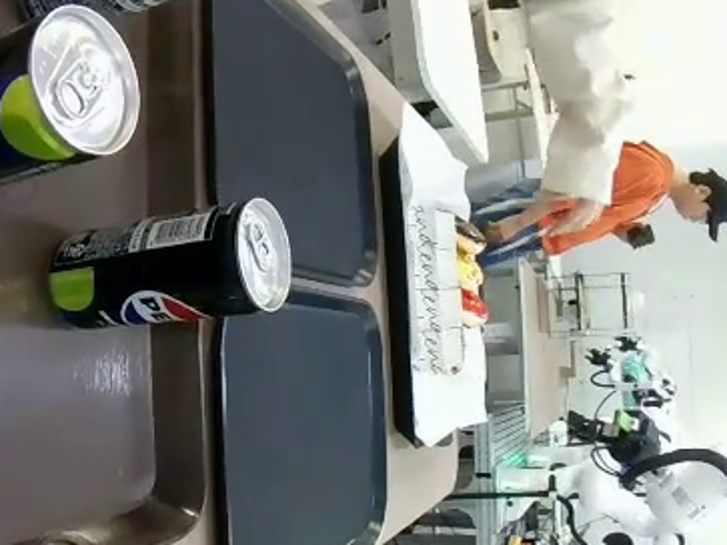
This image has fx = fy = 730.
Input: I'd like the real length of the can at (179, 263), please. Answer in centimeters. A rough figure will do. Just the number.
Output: 12
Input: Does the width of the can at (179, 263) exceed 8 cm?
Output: No
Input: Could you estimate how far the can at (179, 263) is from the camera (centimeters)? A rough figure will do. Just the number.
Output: 31
